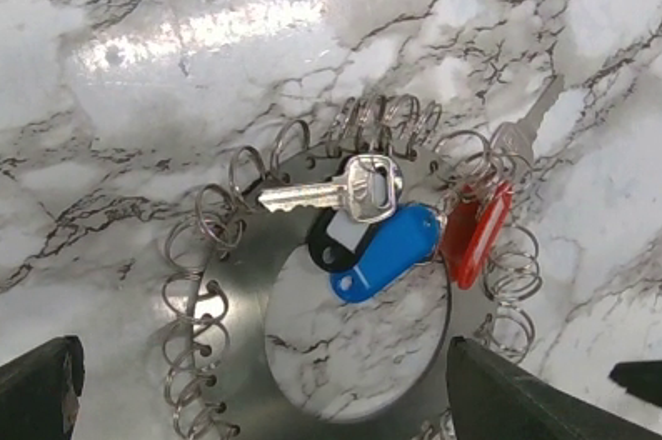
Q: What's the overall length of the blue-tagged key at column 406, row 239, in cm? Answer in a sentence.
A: I'd put the blue-tagged key at column 406, row 239 at 4.9 centimetres.
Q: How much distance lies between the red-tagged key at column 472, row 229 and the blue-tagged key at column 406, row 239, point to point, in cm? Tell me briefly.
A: Approximately 3.6 centimetres.
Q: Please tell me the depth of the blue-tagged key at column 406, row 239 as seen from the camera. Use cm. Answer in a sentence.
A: It's roughly 25.2 centimetres from the lens.
